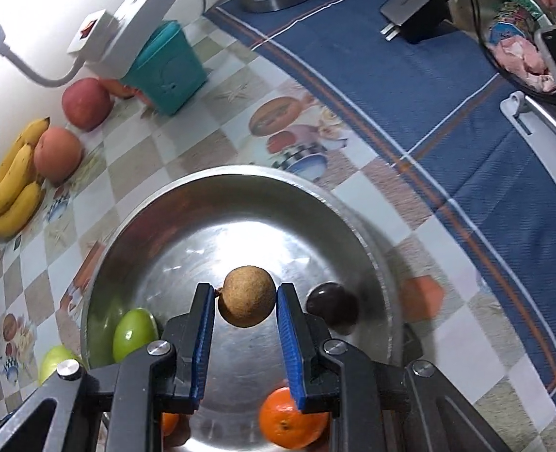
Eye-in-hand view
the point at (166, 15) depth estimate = 35.8 cm
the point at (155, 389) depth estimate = 6.5 cm
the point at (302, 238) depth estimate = 20.9 cm
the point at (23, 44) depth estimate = 25.5 cm
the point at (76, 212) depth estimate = 29.5 cm
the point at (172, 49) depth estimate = 24.9 cm
